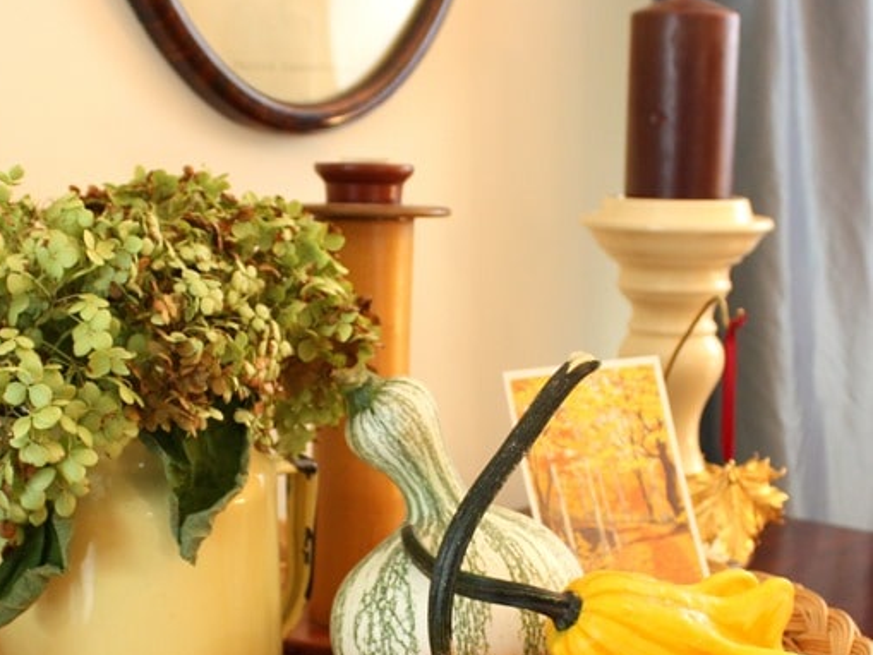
Which one's further back, the green striped gourd or the cream candlestick holder?
a. the green striped gourd
b. the cream candlestick holder
b
Which one is deeper in the image, the yellow ceramic vase or the orange foliage photo?
a. the yellow ceramic vase
b. the orange foliage photo
b
Checking: how far is the brown pillar candle from my camera right now?
a. 152.6 centimetres
b. 100.7 centimetres
b
